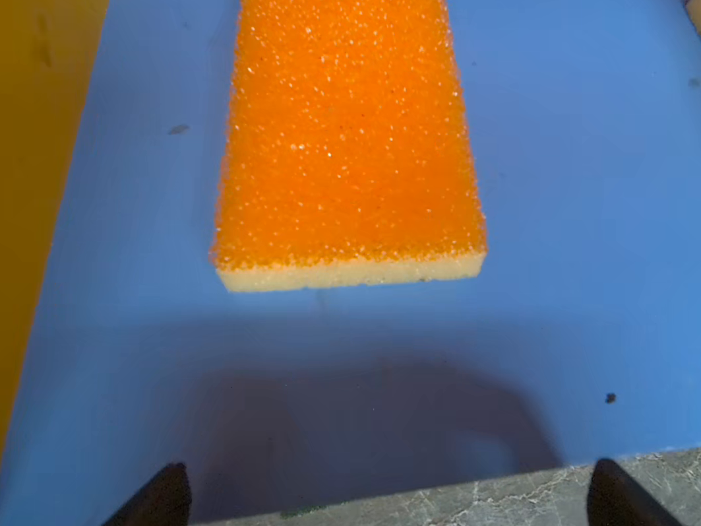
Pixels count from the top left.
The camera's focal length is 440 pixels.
Operator: What is the depth value of the orange-topped sponge at (348,114)? Reply in plain English.
Robot: Roughly 5 in.
Operator: How far off is the orange-topped sponge at (348,114) from the spot at (565,501)? Reply in plain English.
Robot: Looks like 9 in.
Operator: please estimate depth for the spot at (12,67)
Reply in plain English.
Robot: It's about 5 in away.
Operator: quick q: the spot at (606,516) farther from cam than the spot at (159,230)?
Robot: no
Operator: What's the depth of the spot at (565,501) in this frame? Reply in plain English.
Robot: Maybe 9 in.
